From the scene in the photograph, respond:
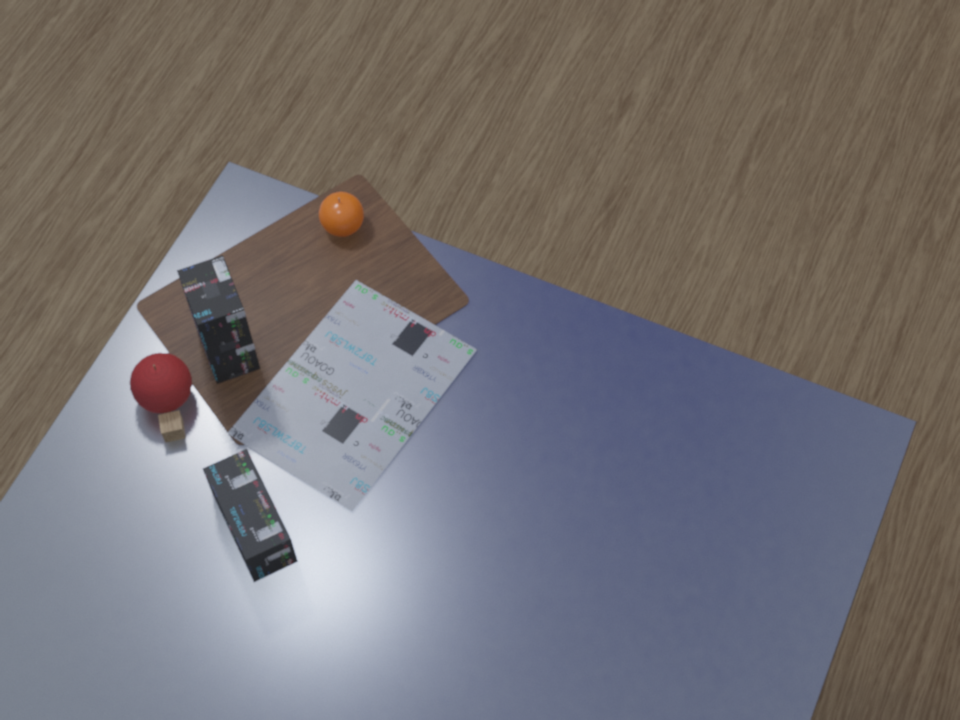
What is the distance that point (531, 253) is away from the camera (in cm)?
316.9

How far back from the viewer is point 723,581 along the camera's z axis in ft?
6.333

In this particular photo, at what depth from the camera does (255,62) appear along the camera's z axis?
3436 millimetres

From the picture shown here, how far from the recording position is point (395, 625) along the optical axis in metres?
1.905

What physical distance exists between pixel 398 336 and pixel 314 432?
0.614 feet

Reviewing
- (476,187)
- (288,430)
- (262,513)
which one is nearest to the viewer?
(262,513)

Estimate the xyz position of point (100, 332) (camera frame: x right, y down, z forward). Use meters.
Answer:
(-0.780, -0.057, 3.082)

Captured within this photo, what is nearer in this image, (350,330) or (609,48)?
(350,330)

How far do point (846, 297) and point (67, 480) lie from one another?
1737 mm

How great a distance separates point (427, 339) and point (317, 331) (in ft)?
0.513

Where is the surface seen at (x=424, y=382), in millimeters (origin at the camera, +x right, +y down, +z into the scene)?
(-77, 31, 2076)

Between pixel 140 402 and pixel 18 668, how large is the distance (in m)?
0.377

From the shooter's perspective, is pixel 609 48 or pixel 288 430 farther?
pixel 609 48

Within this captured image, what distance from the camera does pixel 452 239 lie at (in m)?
3.189

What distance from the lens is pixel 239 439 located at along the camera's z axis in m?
2.035

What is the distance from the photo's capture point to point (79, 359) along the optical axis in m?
3.051

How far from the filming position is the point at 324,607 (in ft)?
6.291
